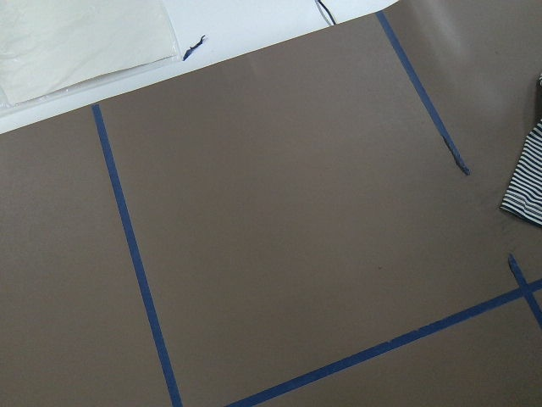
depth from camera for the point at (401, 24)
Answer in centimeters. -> 53.6 cm.
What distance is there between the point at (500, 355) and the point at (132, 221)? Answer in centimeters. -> 43.8 cm.
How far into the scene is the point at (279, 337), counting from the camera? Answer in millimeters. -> 431 mm.
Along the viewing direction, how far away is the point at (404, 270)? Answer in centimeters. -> 44.8 cm.
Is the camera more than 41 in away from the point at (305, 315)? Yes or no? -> No.
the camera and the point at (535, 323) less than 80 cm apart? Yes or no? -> Yes.
